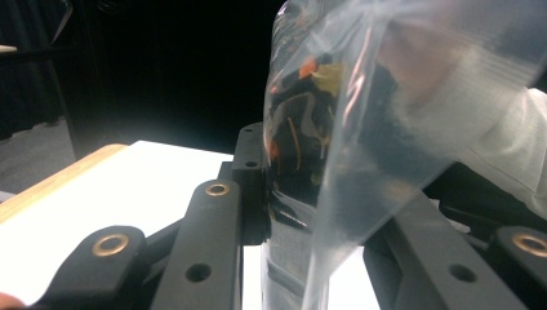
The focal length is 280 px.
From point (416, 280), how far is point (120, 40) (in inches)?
58.73

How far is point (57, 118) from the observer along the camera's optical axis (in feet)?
7.184

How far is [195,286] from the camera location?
50mm

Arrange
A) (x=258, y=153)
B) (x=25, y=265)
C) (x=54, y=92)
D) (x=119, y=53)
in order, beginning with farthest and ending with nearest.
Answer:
(x=54, y=92), (x=119, y=53), (x=25, y=265), (x=258, y=153)

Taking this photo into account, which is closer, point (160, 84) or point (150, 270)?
point (150, 270)

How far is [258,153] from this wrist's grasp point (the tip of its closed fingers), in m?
0.020

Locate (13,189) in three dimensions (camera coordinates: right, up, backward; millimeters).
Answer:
(-1357, -177, -1451)

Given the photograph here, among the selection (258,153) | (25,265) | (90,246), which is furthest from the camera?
(25,265)

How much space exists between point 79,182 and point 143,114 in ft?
3.299

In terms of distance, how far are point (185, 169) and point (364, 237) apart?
0.468 m

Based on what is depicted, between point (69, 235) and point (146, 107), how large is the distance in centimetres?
111.4

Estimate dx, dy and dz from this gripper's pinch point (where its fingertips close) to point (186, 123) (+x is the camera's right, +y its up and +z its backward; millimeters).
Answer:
(-416, 151, -1193)

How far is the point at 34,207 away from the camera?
39.6 cm

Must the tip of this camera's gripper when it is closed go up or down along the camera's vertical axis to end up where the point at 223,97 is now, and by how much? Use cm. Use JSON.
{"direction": "up", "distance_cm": 24.6}

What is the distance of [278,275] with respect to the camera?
0.093 metres

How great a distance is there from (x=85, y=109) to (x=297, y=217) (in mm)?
1509

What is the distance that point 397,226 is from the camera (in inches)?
2.58

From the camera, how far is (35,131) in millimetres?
2076

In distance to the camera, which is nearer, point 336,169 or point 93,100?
point 336,169

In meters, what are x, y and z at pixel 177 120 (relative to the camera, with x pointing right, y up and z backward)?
(-0.454, 0.163, -1.321)

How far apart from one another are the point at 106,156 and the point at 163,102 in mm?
826

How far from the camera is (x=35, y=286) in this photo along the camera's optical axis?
11.38 inches

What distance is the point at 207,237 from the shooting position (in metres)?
0.061

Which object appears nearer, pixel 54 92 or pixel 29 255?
pixel 29 255

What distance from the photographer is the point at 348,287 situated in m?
0.301

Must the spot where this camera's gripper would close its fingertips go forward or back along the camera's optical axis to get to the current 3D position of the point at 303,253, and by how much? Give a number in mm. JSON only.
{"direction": "back", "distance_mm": 28}

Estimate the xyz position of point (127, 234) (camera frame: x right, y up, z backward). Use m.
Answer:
(-0.033, -0.018, -0.063)
